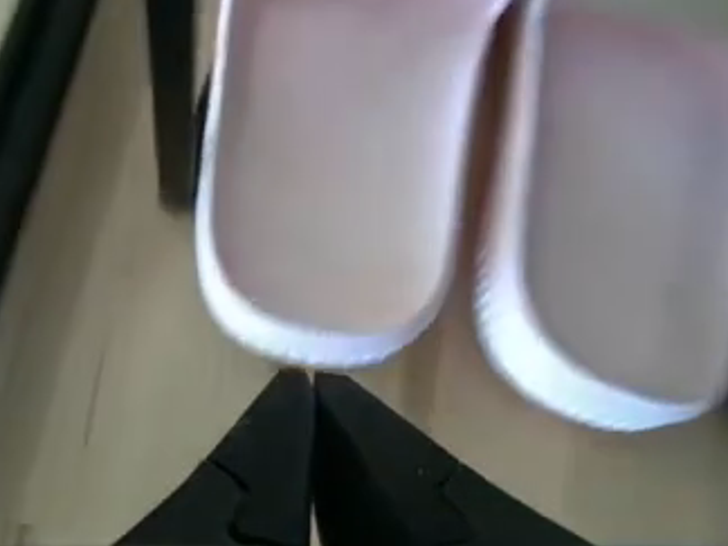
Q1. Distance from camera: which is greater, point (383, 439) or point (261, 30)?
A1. Point (261, 30).

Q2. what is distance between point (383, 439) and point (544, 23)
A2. 20.1 cm.

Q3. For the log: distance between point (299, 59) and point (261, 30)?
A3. 1.5 cm.

